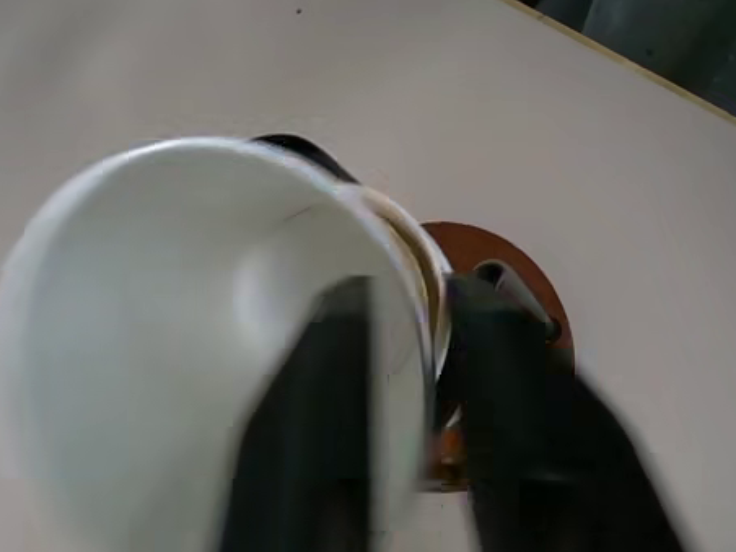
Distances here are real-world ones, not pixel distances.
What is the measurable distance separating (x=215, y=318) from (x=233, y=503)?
8.2 centimetres

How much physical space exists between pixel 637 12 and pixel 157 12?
314 mm

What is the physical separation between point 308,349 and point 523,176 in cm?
20.5

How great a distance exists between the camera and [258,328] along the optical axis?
15.2cm

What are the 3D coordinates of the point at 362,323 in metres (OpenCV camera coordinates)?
(-0.001, 0.006, 0.079)

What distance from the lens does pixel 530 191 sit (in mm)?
261

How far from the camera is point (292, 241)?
0.488 ft

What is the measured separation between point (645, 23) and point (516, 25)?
208 mm

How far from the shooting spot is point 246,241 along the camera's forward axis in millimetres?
141

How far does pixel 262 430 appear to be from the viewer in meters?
0.069

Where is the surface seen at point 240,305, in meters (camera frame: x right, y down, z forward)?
(-0.030, 0.007, 0.148)

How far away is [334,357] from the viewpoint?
0.245ft

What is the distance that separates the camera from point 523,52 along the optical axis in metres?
0.274

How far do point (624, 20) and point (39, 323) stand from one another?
0.452m

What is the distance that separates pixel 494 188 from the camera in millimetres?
266

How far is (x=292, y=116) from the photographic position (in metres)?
0.308

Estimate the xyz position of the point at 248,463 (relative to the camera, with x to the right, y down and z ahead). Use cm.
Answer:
(-1.2, 1.9, 6.6)
